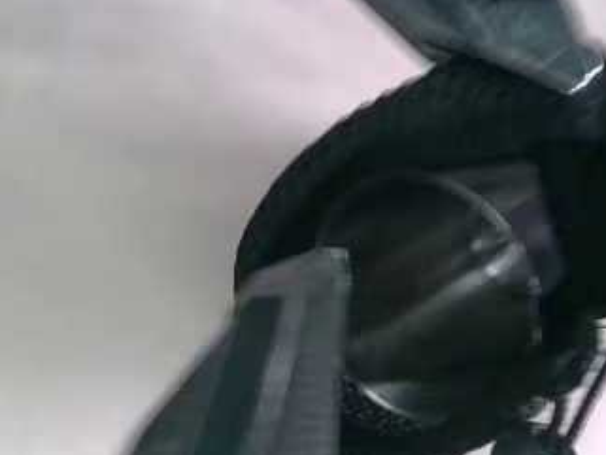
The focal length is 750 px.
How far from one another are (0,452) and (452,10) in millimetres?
135

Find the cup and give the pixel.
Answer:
(433, 255)

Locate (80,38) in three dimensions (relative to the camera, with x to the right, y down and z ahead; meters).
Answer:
(-0.073, -0.064, 0.258)

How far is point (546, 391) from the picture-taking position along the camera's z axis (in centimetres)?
13.6

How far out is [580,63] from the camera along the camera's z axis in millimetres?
115

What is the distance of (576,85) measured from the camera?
11.4cm

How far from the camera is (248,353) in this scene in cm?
7.1

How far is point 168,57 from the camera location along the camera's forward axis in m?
0.262

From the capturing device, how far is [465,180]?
130 mm

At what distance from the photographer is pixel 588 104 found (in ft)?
0.380

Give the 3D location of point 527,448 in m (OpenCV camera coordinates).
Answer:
(0.040, 0.039, 0.129)

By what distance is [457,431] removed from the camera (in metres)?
0.142
